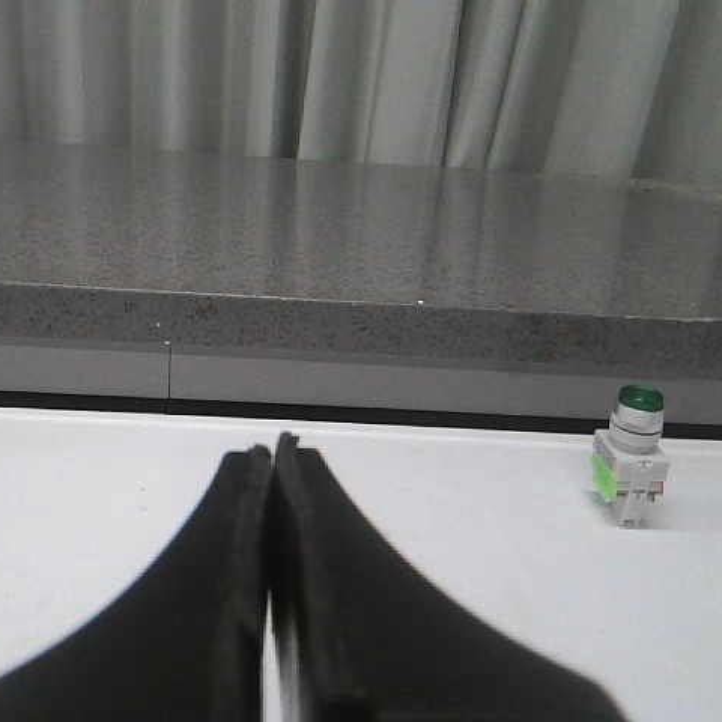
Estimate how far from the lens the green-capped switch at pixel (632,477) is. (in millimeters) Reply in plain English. I'd say 430 mm.
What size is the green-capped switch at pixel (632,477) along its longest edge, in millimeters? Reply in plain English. That's around 85 mm.
